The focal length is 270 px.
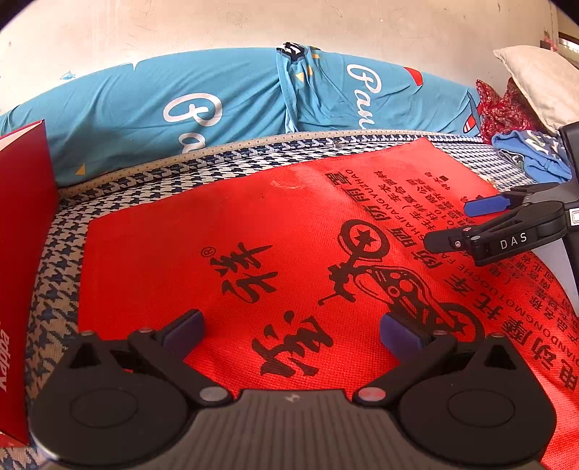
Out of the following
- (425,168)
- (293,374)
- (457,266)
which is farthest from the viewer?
(425,168)

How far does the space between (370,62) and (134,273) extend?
53.2cm

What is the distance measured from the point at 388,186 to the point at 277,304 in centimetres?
19.4

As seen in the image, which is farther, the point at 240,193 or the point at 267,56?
the point at 267,56

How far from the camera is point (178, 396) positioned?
55 mm

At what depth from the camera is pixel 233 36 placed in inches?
13.84

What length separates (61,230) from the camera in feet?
0.691

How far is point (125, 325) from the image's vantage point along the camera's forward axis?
0.134 m

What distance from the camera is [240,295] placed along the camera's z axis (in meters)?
0.164

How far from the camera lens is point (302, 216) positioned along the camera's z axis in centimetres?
22.3

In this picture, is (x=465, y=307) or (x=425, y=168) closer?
(x=465, y=307)

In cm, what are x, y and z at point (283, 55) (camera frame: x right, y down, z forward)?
(-1.2, -30.8, 34.2)

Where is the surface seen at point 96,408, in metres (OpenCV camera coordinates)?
(-0.046, 0.037, 0.043)

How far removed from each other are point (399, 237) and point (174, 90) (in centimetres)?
33.7

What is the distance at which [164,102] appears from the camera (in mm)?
296

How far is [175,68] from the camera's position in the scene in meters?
0.288

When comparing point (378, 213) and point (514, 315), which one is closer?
point (514, 315)

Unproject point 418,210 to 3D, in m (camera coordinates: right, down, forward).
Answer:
(0.130, -0.041, 0.252)

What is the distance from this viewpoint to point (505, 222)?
143 mm

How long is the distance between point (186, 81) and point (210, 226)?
0.811 ft

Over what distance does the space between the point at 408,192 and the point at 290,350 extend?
22.4cm

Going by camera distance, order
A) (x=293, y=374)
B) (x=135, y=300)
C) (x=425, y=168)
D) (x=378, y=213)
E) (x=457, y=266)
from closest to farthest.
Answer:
1. (x=293, y=374)
2. (x=135, y=300)
3. (x=457, y=266)
4. (x=378, y=213)
5. (x=425, y=168)

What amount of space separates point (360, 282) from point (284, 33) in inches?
18.92
